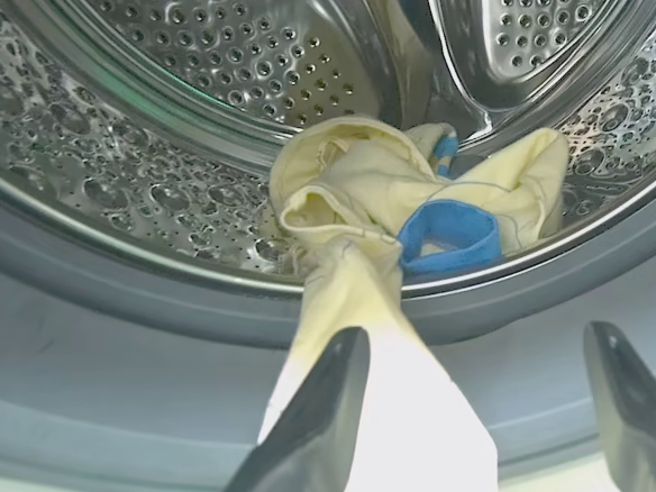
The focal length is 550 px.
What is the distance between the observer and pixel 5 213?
0.192 meters

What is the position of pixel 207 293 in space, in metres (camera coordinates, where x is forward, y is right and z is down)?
(0.213, -0.042, 0.017)

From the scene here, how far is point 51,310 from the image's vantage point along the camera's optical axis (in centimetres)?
17.7

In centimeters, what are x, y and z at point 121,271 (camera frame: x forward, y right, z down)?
(20.5, -6.7, 0.9)

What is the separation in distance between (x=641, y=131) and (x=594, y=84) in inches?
2.68

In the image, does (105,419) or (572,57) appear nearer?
(105,419)

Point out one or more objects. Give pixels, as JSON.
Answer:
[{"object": "yellow garment", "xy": [422, 479]}, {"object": "drum", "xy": [119, 18]}]

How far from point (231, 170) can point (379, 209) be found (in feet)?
0.566

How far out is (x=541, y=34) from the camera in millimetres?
410

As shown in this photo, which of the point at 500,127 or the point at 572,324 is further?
the point at 500,127

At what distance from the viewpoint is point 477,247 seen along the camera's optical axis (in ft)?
0.781

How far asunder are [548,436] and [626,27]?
0.351 m

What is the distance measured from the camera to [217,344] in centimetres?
19.7

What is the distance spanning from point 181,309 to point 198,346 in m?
0.017

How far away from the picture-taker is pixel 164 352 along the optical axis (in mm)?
183

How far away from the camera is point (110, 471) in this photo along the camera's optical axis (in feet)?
0.489

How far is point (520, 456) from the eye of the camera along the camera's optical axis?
0.509 ft

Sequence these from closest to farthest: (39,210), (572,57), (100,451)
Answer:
(100,451)
(39,210)
(572,57)
